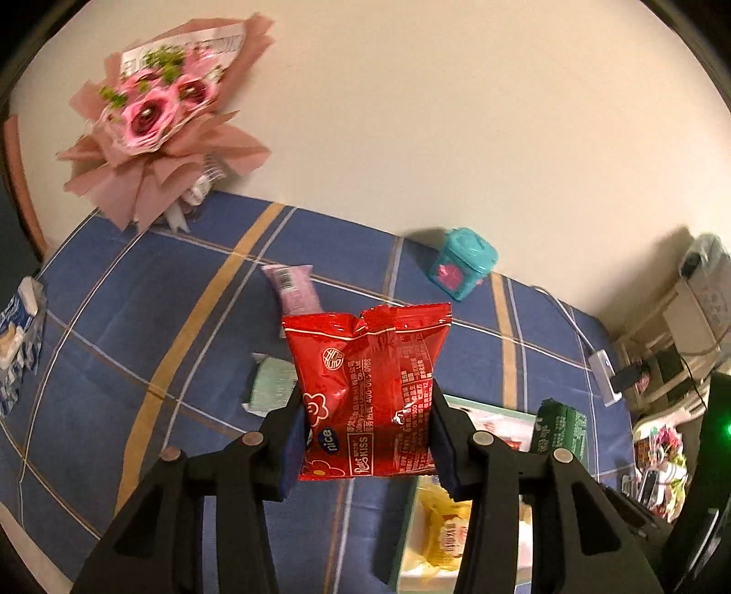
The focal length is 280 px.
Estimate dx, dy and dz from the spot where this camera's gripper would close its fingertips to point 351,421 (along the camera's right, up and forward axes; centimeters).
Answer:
(-0.4, -0.3, -3.7)

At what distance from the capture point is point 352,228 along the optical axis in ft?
1.57

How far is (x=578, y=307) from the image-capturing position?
54.0cm

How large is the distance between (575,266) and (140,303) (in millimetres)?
772

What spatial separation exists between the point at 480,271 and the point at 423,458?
1.119 ft

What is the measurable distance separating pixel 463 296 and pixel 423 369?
1.189 feet

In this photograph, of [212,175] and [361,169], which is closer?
[212,175]

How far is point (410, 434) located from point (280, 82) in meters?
0.47

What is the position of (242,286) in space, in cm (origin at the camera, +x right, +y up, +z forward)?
(-16.4, 3.7, 35.3)

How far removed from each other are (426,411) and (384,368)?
0.072 feet

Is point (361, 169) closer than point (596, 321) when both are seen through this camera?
Yes

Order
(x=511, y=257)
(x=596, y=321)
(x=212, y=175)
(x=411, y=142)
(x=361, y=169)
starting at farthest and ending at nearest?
1. (x=596, y=321)
2. (x=511, y=257)
3. (x=361, y=169)
4. (x=411, y=142)
5. (x=212, y=175)

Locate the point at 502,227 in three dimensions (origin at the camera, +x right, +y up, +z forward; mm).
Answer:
(249, 155, 446)

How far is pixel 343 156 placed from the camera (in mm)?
400

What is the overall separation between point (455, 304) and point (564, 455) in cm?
38.5

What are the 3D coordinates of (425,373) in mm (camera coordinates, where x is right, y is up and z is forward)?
(22, -21, 98)

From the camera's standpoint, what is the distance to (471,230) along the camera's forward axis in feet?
1.37

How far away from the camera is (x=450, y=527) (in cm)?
19.7

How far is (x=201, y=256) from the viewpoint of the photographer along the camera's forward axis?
364 mm

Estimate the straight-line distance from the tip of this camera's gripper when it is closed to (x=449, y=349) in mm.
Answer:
275

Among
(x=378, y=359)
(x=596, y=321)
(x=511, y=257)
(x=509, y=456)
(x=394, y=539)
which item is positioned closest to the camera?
(x=509, y=456)

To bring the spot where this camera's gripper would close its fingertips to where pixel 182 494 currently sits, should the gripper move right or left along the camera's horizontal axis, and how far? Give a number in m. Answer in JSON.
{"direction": "left", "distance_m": 0.047}

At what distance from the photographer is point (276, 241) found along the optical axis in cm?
41.7

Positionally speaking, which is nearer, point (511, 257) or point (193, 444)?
point (193, 444)

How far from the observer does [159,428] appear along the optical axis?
0.730ft

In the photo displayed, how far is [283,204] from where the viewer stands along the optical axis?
477mm

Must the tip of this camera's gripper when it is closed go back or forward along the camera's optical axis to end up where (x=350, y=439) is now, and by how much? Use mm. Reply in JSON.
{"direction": "back", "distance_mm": 37}
